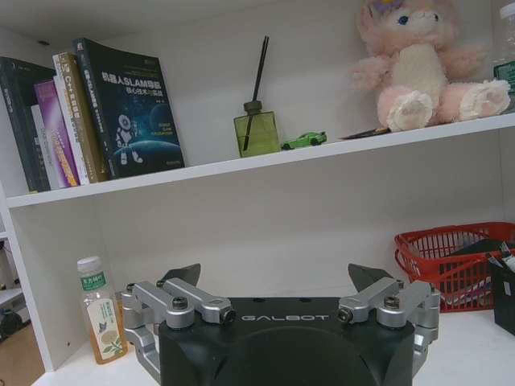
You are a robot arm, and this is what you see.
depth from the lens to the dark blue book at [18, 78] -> 60.3 cm
